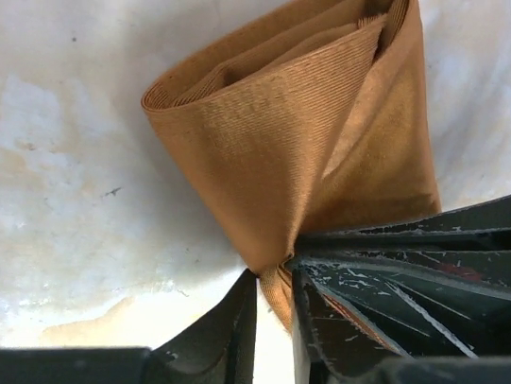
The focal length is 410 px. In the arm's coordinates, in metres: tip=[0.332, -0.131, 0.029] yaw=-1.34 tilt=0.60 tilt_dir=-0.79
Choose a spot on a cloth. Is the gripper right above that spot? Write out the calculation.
Cloth: at (286, 113)
Where the gripper would land: (274, 279)
Offset right in the image ≈ -0.005 m (measured parallel to the ground, though from here the point appears right of the landing spot)
Offset up in the image ≈ 0.066 m
Image right, in the arm's axes = (cos(yaw), sin(yaw)) = (cos(-1.34), sin(-1.34)) = (0.229, -0.973)
Image up, in the arm's axes = (-sin(yaw), cos(yaw)) = (0.973, 0.229)
Move = offset right × image right + offset up × image up = -0.005 × (0.229, -0.973) + 0.066 × (0.973, 0.229) = (0.063, 0.020) m
Goal = tip + move = (0.332, -0.131) + (0.063, 0.020) = (0.395, -0.111) m
Distance to move = √(0.063² + 0.020²) = 0.066 m
Lined up (within 0.02 m)? 0.066 ≥ 0.02, so no
